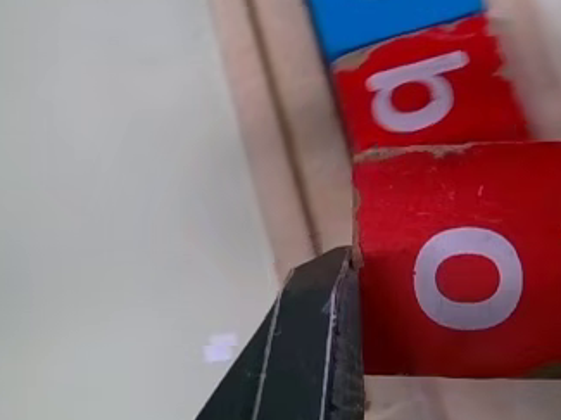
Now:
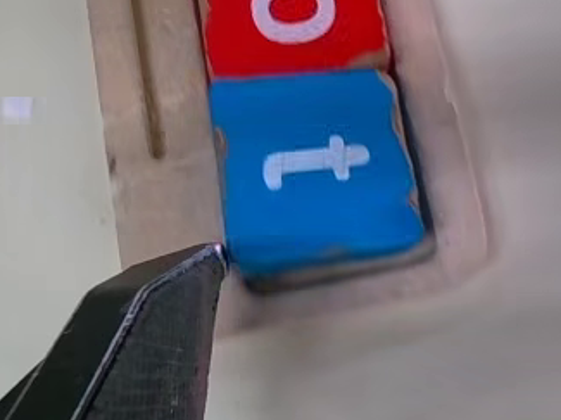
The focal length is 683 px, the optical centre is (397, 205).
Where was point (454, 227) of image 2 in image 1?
out of view
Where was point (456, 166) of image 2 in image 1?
out of view
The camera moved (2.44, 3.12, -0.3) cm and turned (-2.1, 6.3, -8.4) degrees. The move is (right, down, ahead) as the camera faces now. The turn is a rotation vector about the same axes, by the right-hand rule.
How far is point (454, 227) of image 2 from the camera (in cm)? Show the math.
Match in image 1: out of view, so can't triangulate
Depth by eye ≈ 11.3 cm
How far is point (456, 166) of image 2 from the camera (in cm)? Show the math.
Match in image 1: out of view, so can't triangulate
Depth by eye ≈ 11.6 cm
